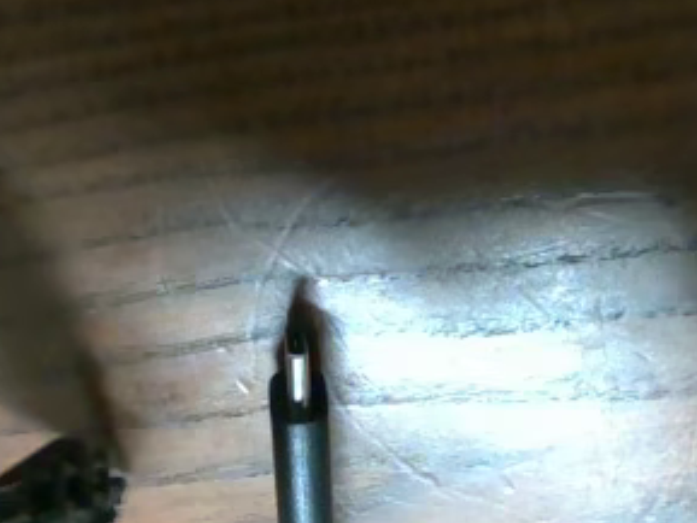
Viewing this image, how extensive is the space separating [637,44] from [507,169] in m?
0.02

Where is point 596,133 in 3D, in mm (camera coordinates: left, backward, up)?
(-25, -76, 13)

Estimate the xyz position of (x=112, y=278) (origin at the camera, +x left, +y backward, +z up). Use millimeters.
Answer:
(26, -90, -2)

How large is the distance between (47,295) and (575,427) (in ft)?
0.21

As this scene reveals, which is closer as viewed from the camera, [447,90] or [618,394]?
[447,90]

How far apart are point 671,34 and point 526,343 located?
3.9 cm

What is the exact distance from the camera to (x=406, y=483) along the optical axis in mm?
105

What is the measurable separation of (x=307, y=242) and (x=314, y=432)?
0.083 feet

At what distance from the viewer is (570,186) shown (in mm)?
79

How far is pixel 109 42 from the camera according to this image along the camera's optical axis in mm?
75

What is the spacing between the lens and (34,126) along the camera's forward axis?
80 mm

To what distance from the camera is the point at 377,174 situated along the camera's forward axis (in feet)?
0.26

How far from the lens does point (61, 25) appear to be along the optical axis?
0.07 meters

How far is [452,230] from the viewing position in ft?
0.27

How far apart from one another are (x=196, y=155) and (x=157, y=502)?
2.09 inches

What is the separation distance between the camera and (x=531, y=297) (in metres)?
0.09

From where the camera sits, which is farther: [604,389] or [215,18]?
[604,389]

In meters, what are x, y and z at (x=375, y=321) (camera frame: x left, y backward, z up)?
(-0.003, -0.091, -0.007)

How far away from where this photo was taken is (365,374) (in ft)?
0.31

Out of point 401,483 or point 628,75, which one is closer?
point 628,75

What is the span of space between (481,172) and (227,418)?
45mm
